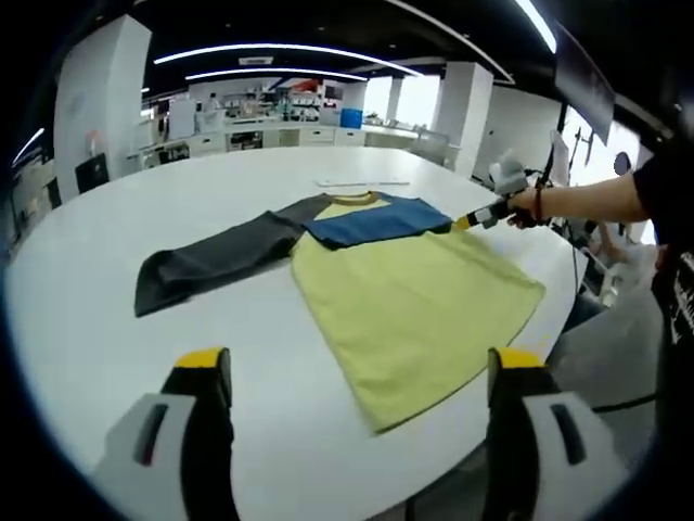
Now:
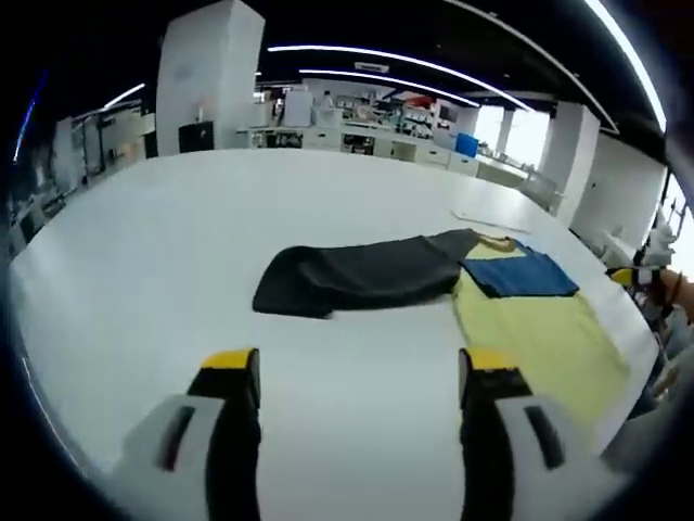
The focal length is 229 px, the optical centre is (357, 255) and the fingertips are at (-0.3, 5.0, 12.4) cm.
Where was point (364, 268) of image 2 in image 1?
[211, 255]
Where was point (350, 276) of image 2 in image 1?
[199, 265]
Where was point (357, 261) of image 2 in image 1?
[205, 250]
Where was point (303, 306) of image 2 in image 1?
[167, 300]
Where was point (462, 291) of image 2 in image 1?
[299, 251]
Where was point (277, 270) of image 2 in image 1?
[146, 277]
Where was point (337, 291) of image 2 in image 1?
[187, 280]
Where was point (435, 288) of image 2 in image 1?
[271, 255]
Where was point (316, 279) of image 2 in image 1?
[170, 275]
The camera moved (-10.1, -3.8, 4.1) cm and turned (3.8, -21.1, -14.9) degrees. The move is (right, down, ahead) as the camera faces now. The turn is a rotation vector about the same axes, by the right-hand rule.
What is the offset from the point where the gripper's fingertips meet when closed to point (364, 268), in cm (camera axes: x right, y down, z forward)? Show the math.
Same point in image 1: (211, 255)
Lens distortion: too large to triangulate
Depth by eye: about 29.6 cm
Right of the camera = (x - centre x) * depth / focal length = (364 - 357) * 29.6 / 229 = 0.9 cm
Down from the camera = (y - centre y) * depth / focal length = (268 - 255) * 29.6 / 229 = 1.7 cm
From the fingertips = (right, down, depth) - fingertips = (0.9, 1.7, 29.6) - (-0.3, 5.0, 12.4) = (1.2, -3.3, 17.2) cm
Between the fingers? no
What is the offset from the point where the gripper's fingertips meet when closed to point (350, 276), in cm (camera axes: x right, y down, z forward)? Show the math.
Same point in image 1: (199, 265)
Lens distortion: too large to triangulate
Depth by eye: about 27.5 cm
Right of the camera = (x - centre x) * depth / focal length = (350 - 357) * 27.5 / 229 = -0.8 cm
Down from the camera = (y - centre y) * depth / focal length = (276 - 255) * 27.5 / 229 = 2.5 cm
From the fingertips = (right, down, depth) - fingertips = (-0.8, 2.5, 27.5) - (-0.3, 5.0, 12.4) = (-0.5, -2.5, 15.1) cm
Between the fingers? no
